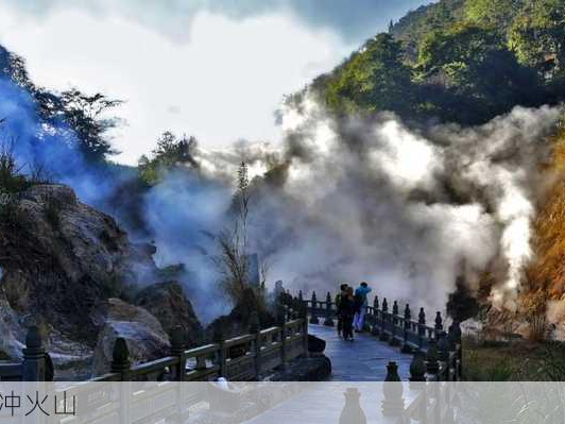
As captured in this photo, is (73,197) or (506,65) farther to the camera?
(506,65)

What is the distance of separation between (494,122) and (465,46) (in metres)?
13.7

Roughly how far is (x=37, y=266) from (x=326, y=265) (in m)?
28.8

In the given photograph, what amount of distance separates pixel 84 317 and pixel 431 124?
1311 inches

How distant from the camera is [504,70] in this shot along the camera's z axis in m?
49.2

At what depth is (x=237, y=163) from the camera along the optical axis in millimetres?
69278

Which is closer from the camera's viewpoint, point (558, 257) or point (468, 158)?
point (558, 257)

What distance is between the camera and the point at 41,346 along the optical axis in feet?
20.7

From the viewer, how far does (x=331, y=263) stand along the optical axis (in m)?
47.5

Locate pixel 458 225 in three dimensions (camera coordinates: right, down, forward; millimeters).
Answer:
(10187, 800, 40627)

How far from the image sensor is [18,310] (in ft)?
61.9

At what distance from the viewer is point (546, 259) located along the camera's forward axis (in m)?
32.8

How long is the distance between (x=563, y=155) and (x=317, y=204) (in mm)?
18642

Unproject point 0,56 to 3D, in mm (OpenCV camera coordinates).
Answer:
(-21186, -11651, 52879)

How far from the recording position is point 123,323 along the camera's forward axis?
13.1 m

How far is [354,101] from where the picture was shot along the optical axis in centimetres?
5528

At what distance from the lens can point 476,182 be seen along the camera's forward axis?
4081 centimetres

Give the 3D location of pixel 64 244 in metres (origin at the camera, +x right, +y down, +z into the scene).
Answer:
(-7.07, 1.07, 22.78)

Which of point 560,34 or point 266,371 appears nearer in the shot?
point 266,371

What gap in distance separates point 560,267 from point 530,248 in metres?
3.46

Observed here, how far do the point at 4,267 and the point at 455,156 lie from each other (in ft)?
101

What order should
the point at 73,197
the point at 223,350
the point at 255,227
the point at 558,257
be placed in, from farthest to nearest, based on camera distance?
the point at 255,227 → the point at 558,257 → the point at 73,197 → the point at 223,350

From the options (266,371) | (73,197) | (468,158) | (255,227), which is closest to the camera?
(266,371)
